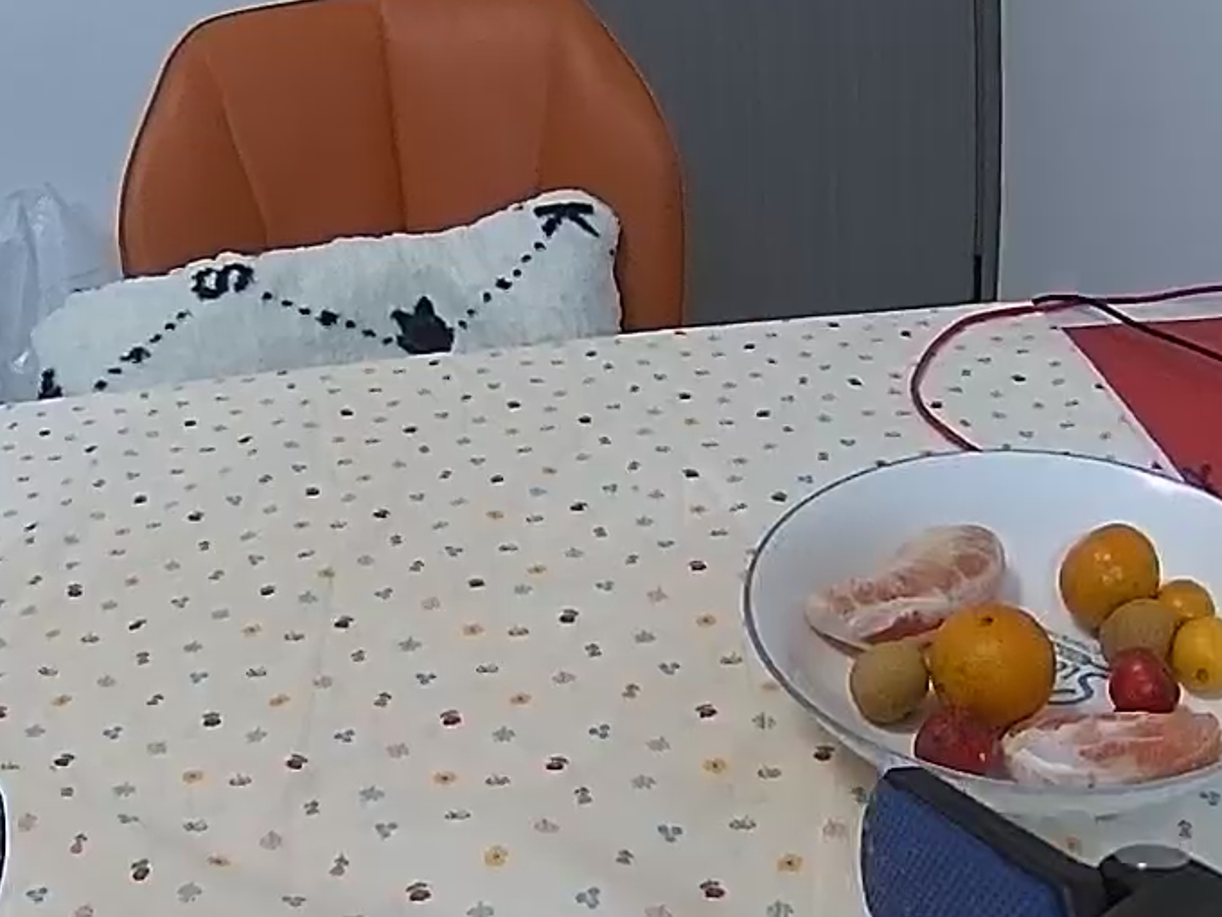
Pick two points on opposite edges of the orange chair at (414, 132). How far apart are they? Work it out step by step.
Physical size ≈ 45.4 cm
Opposite edges: (146, 104), (680, 161)
Size in the image = √((680 - 146)² + (161 - 104)²) = 537 px
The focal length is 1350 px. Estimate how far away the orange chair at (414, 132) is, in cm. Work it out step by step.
Depth = focal length × physical size / size in the image = 1350 × 45.4 / 537 = 114.1 cm
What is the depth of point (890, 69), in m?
1.98
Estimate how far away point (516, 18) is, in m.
1.13
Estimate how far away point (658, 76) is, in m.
2.00
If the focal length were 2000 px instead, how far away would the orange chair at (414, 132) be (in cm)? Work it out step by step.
Depth = focal length × physical size / size in the image = 2000 × 45.4 / 537 = 169.1 cm
